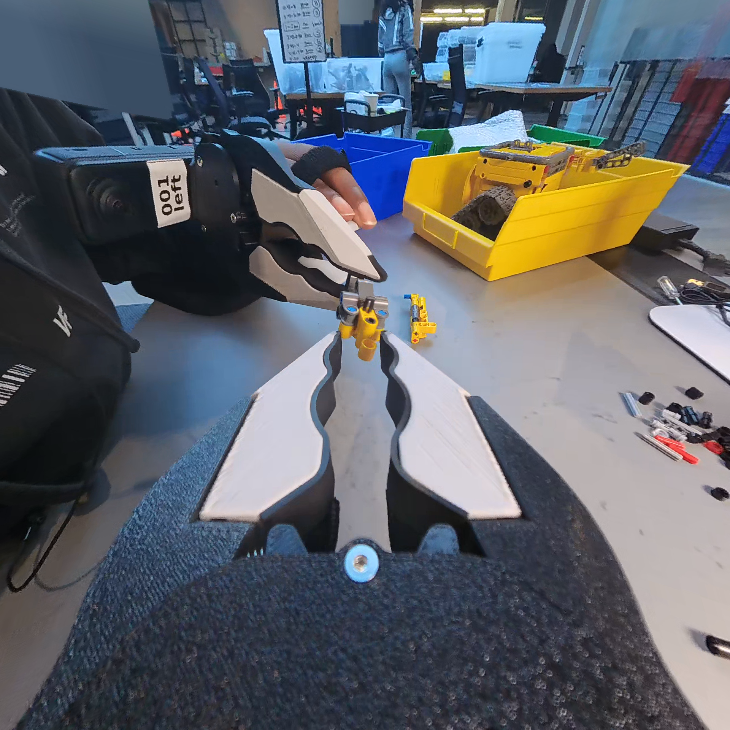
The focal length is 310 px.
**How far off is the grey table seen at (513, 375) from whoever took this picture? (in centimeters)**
27.0 centimeters

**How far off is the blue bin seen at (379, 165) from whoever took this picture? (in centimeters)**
47.9 centimeters

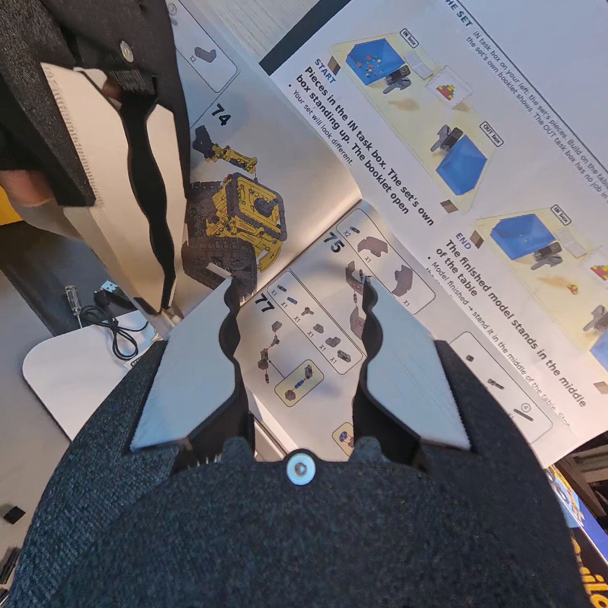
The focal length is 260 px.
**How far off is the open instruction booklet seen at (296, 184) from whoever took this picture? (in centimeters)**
14.2 centimeters

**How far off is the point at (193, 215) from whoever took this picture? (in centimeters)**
14.9 centimeters

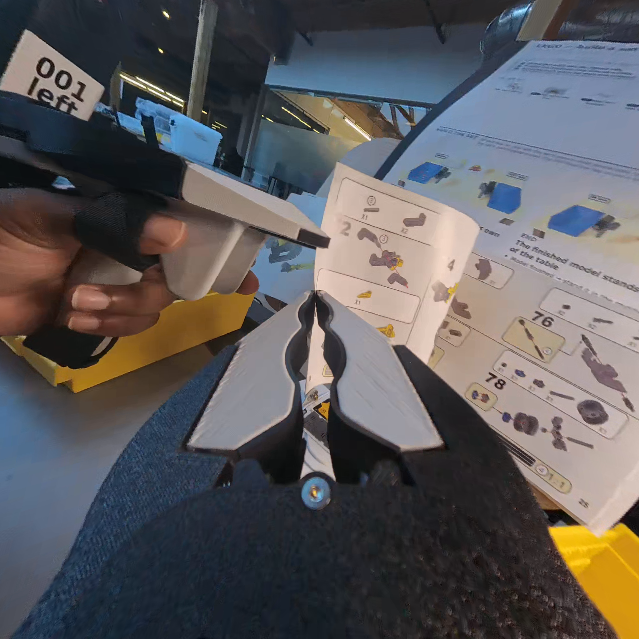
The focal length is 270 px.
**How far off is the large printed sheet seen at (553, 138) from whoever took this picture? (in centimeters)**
23.6 centimeters

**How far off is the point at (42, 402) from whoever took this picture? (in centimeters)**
27.1 centimeters

